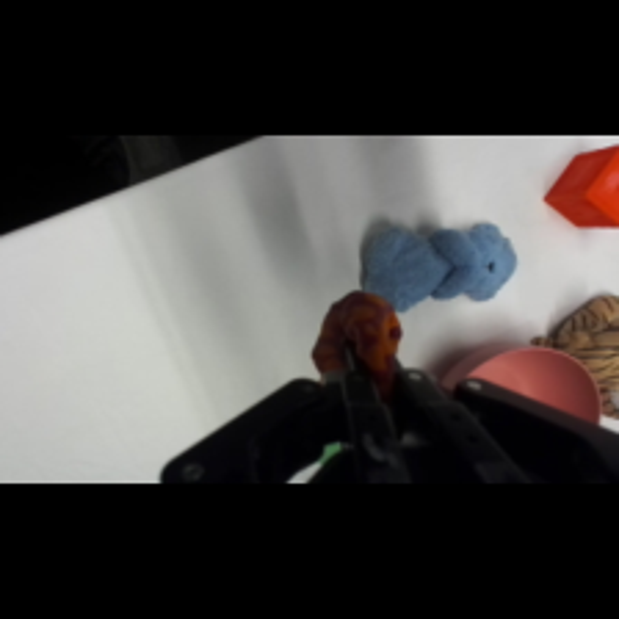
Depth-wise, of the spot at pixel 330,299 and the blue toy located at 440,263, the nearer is the blue toy located at 440,263.
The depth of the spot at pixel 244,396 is 390 millimeters.
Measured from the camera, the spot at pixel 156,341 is 369 millimeters away.
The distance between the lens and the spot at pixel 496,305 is 384 millimeters.
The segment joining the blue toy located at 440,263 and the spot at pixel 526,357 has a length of 161 millimeters.
